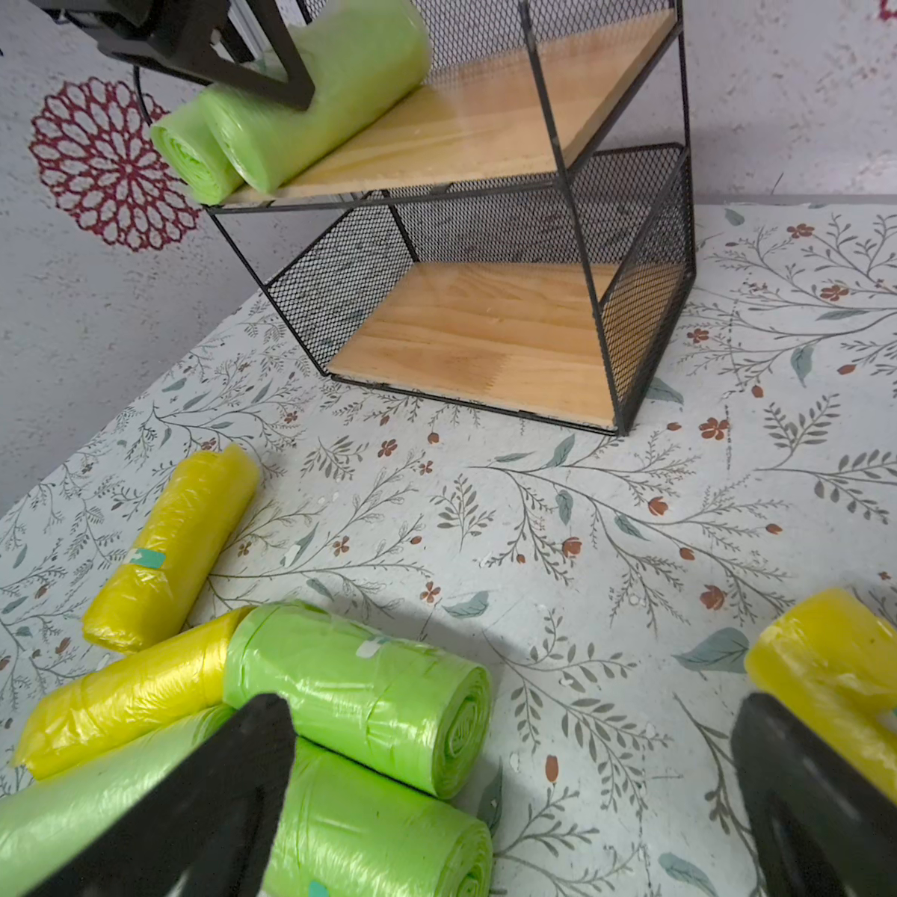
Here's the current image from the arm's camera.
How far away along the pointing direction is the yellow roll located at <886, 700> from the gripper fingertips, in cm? 5.0 cm
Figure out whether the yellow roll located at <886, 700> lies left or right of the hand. right
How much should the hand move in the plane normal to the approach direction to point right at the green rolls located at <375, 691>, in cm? left 6.1 cm, down 10.2 cm
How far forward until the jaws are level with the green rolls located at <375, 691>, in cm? 8.7 cm
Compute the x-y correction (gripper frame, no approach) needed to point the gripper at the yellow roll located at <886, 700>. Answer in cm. right 12.2 cm, down 5.7 cm
